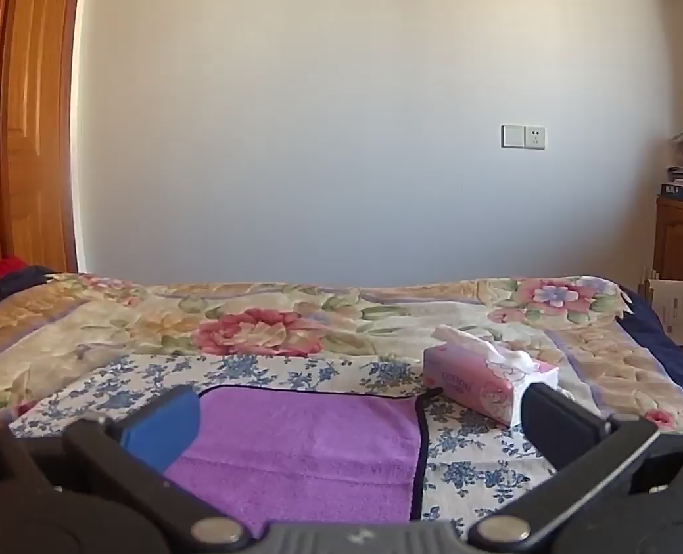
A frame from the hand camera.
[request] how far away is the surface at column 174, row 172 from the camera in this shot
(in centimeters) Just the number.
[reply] 190.7
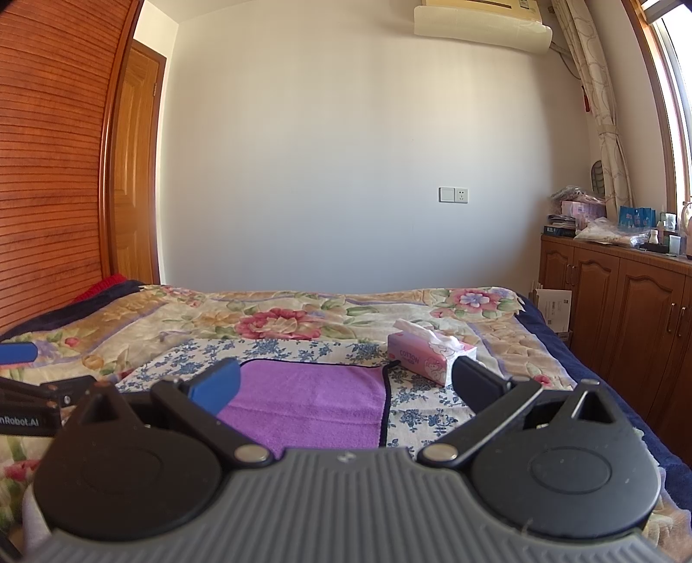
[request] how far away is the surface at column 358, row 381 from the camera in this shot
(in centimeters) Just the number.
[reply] 53.2
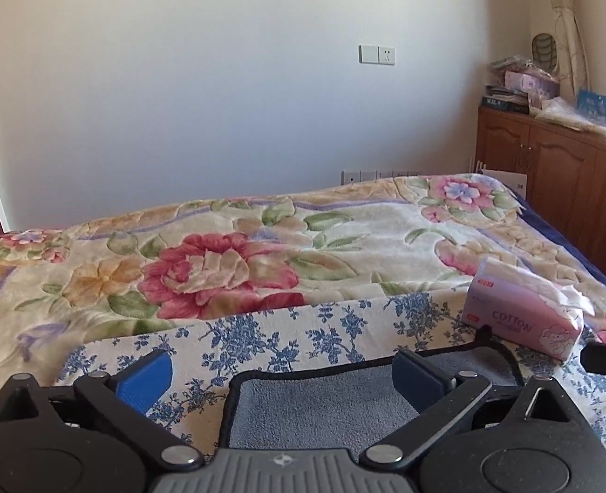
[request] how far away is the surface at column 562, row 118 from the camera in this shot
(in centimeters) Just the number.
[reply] 101.9
